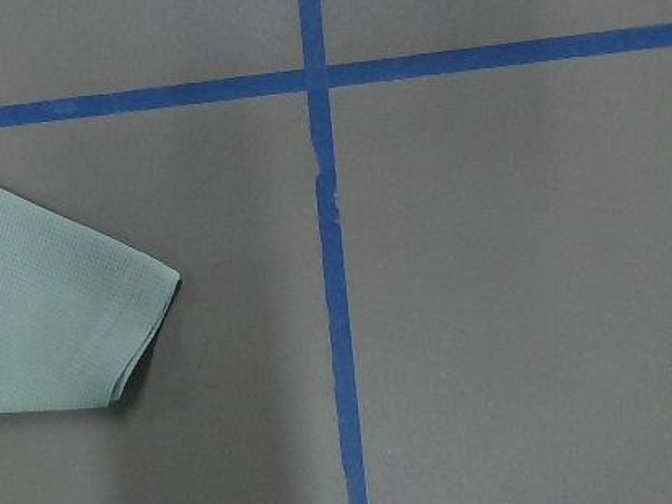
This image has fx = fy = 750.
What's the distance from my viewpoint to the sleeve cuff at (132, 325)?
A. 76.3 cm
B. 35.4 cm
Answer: B
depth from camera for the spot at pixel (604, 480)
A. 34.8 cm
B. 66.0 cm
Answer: A
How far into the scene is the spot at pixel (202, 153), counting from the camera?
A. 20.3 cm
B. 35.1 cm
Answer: B
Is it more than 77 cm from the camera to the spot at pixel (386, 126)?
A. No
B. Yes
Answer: A
